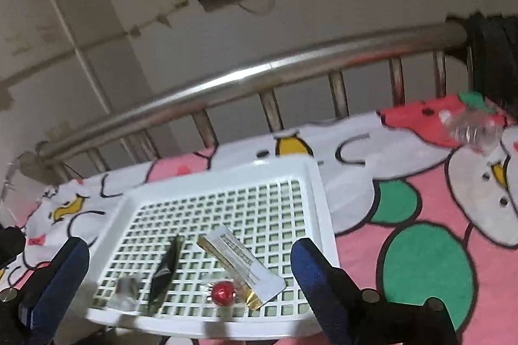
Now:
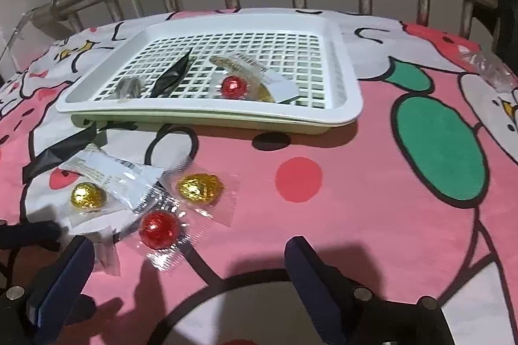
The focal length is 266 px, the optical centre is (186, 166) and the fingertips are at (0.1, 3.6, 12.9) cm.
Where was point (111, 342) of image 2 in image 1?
out of view
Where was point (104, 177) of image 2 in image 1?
out of view
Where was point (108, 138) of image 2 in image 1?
[119, 338]
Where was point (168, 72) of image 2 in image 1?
[160, 268]
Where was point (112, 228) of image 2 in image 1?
out of view
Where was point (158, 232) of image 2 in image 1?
out of view
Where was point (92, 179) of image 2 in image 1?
out of view
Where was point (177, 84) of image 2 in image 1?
[171, 281]
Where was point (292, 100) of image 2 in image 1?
[279, 295]
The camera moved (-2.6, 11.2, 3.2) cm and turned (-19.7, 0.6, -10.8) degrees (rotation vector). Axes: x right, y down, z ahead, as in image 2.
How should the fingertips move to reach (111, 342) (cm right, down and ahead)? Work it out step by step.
Match in image 1: out of view, so can't triangulate
Depth ≈ 13.0 cm
Right of the camera ≈ -4.5 cm
Down from the camera ≈ 10.6 cm
Offset = (right, down, depth) - fingertips = (-4.5, 10.6, 13.0) - (0.1, 3.6, 12.9) = (-4.6, 7.0, 0.1) cm
Between the fingers? no
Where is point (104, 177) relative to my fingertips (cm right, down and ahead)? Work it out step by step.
Match in image 1: out of view, so can't triangulate
Depth ≈ 20.2 cm
Right of the camera ≈ -6.4 cm
Down from the camera ≈ 0.9 cm
Offset = (right, down, depth) - fingertips = (-6.4, 0.9, 20.2) - (0.1, 3.6, 12.9) = (-6.5, -2.7, 7.3) cm
Between the fingers? no
